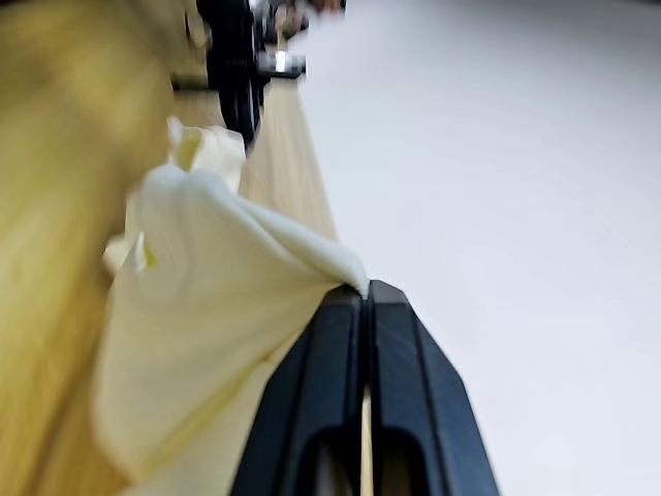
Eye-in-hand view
So how far away from us is the spot at pixel (x=377, y=300) in this picture?
7.7cm

Find the distance between the spot at pixel (x=434, y=354) and the camera.
6.5cm

Depth to the spot at pixel (x=315, y=250), please.
9.2cm

Please determine how far apart the spot at pixel (x=117, y=310) and the spot at pixel (x=377, y=300) are.
15.5cm

Give me the range from the camera to the spot at pixel (x=449, y=377).
6.2cm

Tell me how far into the scene the spot at pixel (x=350, y=330) sits, measured from the camera.
7.1cm

